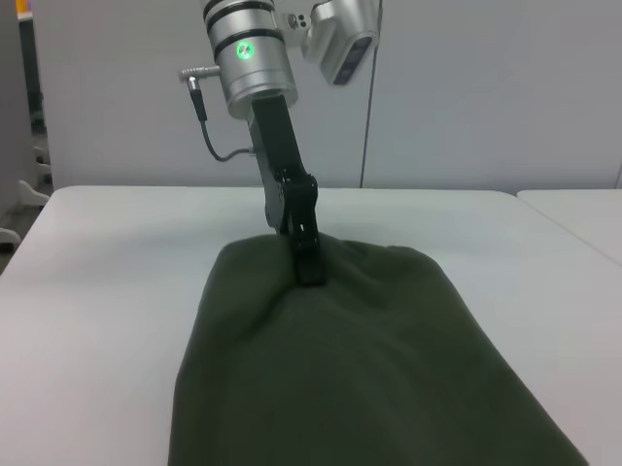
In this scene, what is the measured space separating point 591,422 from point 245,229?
0.38 m

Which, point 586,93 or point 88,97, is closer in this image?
point 88,97

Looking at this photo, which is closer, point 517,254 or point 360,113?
point 517,254

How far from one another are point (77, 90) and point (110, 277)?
0.964ft

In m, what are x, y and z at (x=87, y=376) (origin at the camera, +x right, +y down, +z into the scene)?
(-0.148, 0.092, 0.384)

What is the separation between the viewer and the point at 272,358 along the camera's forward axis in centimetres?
36.3

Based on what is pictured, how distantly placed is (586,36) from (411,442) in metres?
0.68

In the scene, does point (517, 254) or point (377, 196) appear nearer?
point (517, 254)

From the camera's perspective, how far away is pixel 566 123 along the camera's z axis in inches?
32.71

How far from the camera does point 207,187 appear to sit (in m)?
0.75

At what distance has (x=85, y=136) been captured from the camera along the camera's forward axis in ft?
2.36

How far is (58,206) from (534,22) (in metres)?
0.62

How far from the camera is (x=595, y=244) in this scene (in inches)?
26.14

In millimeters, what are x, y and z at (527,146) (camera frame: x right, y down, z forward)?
(296, -125, 835)

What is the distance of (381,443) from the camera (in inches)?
11.82

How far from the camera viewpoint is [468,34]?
0.75m

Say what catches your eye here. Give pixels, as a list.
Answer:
- shirt [350,369]

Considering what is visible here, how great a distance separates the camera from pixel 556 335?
47.2 centimetres
